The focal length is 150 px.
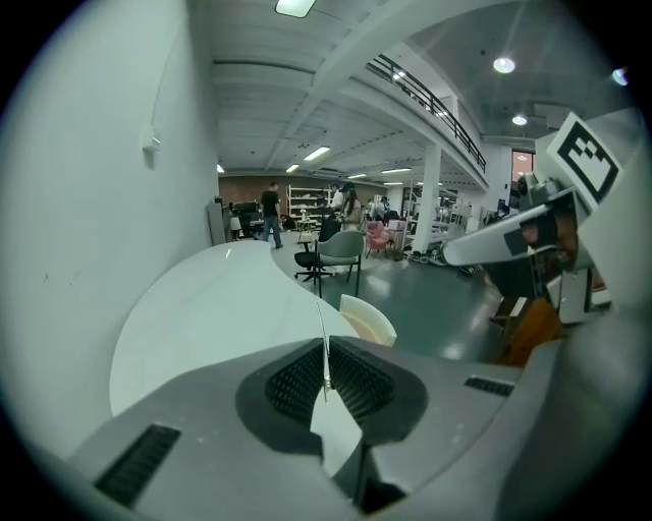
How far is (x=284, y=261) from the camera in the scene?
3241 mm

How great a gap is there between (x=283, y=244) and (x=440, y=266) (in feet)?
13.075

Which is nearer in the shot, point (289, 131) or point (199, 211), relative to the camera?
point (199, 211)

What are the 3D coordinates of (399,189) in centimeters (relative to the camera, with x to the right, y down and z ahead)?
(282.2, -273.0, 513.4)

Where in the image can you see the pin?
(324,350)

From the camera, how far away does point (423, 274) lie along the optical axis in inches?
93.94

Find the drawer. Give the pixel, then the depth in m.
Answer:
(368, 320), 0.515 m

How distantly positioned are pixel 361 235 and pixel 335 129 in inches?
112.36

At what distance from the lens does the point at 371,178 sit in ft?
15.997

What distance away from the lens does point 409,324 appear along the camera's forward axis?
1.346 metres

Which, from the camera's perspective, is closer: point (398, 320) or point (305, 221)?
point (398, 320)

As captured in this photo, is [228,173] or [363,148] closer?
[363,148]

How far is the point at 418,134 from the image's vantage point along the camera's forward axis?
2.001 metres

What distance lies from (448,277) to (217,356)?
3.153m

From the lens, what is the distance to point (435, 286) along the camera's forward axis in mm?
2008

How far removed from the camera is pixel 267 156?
4172mm

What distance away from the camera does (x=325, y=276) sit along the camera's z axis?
2.281 metres

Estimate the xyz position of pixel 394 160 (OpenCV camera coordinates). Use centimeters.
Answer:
(233.8, -341.3, 432.6)

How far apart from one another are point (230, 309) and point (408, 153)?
527.0 cm
